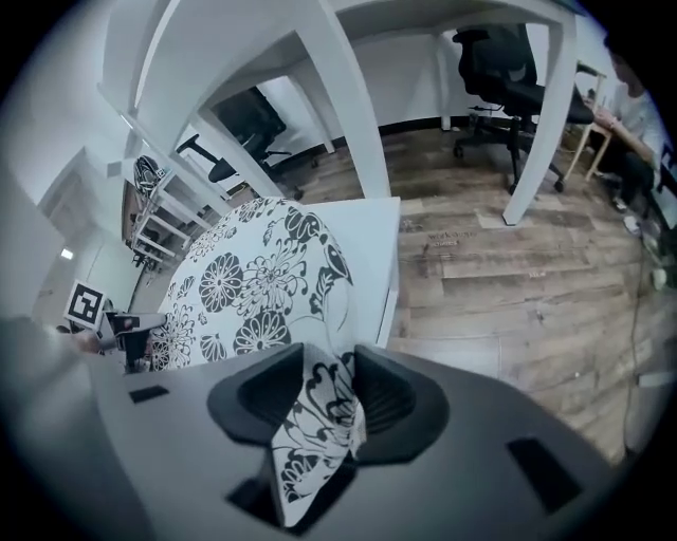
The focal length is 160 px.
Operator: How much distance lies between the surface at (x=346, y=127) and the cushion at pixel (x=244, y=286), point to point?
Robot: around 0.182 meters
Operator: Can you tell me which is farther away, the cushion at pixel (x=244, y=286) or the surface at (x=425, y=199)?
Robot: the surface at (x=425, y=199)
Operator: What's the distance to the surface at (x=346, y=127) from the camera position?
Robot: around 0.110 meters
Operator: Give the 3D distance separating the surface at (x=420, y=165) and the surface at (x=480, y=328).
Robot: around 0.832 meters
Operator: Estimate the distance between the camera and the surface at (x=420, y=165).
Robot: around 0.731 meters
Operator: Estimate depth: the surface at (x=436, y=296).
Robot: around 0.481 meters
